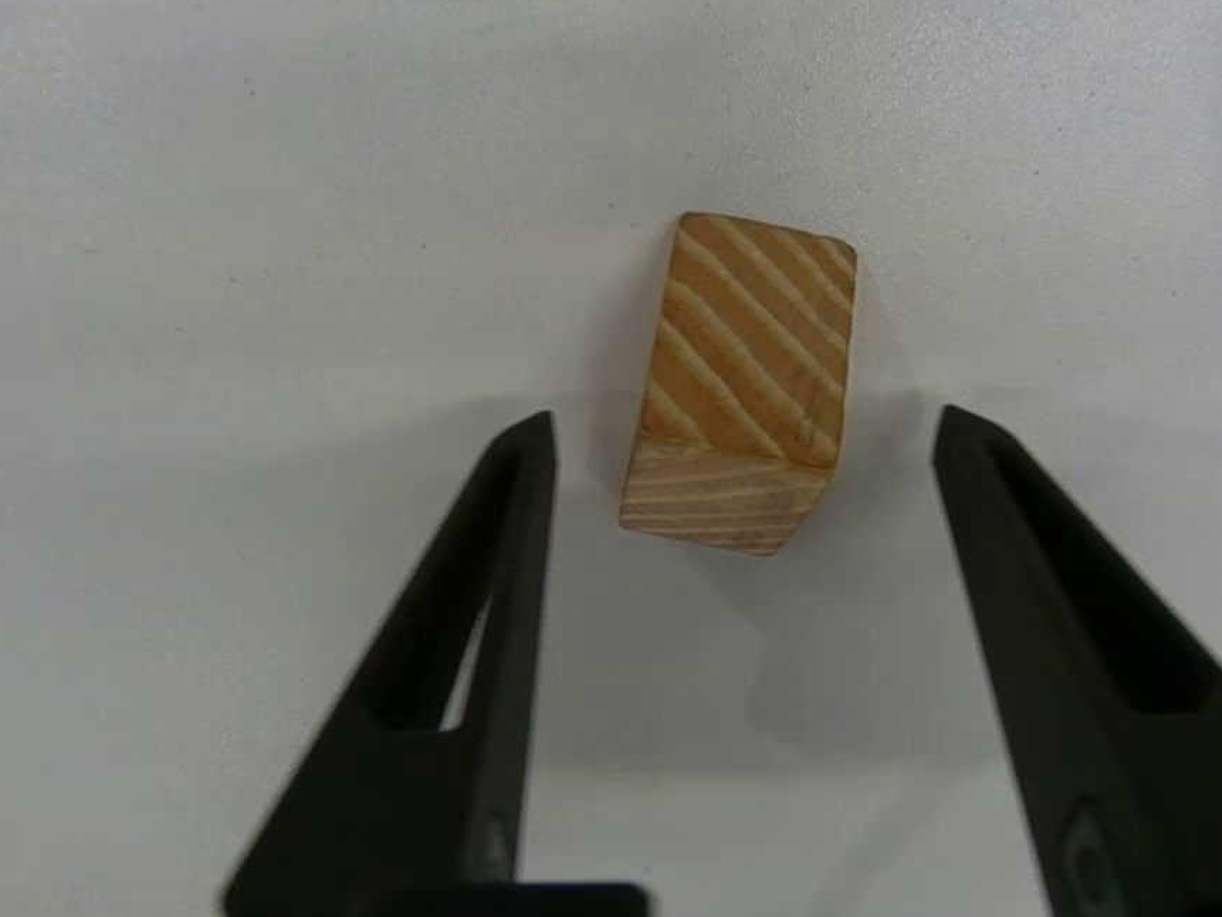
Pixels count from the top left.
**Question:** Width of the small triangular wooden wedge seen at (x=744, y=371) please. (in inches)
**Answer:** 1.0 in

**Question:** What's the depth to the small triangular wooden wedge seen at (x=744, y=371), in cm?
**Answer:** 11.6 cm

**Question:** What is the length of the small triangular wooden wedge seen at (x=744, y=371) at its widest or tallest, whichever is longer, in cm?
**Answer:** 4.7 cm

